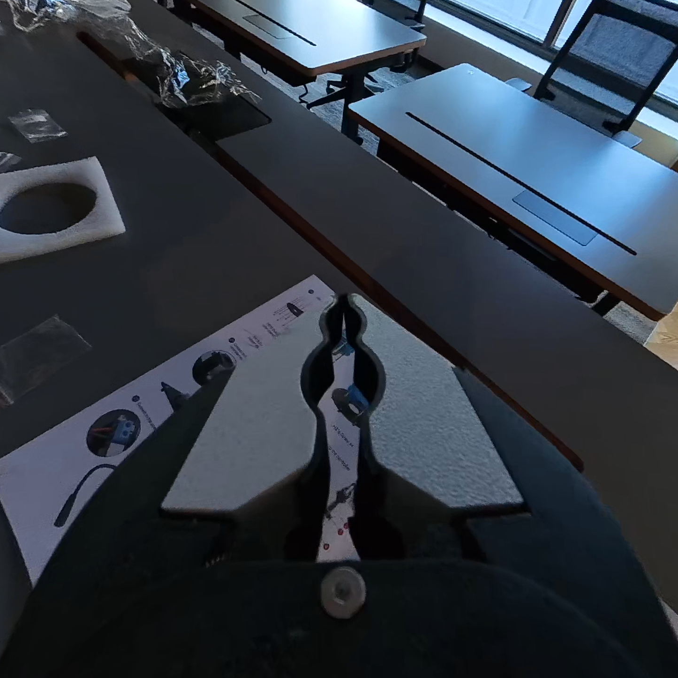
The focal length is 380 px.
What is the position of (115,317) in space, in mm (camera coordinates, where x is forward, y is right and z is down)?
(333, -192, -20)

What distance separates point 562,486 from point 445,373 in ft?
0.11

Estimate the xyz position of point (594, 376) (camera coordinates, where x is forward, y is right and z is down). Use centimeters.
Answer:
(34.9, 24.2, 3.5)

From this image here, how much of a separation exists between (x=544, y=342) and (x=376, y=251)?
0.19m

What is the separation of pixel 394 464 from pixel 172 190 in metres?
0.45

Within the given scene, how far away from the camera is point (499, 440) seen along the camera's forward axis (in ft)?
0.25

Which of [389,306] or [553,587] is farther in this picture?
[389,306]

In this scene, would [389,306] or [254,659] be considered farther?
[389,306]

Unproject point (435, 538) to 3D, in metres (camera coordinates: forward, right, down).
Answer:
(0.060, 0.016, 0.031)

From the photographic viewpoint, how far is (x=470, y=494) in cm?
6.6

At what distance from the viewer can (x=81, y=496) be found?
0.26m

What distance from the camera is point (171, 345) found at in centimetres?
32.3

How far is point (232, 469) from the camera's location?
0.07m

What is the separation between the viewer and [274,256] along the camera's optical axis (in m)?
0.39

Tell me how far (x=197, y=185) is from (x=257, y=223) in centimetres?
9.3

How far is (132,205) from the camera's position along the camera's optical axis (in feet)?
1.34

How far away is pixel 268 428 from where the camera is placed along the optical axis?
0.08 m

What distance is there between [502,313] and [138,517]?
0.38 meters

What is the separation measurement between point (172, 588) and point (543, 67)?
3502 millimetres

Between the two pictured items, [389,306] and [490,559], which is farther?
[389,306]

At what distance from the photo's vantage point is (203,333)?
1.093 ft
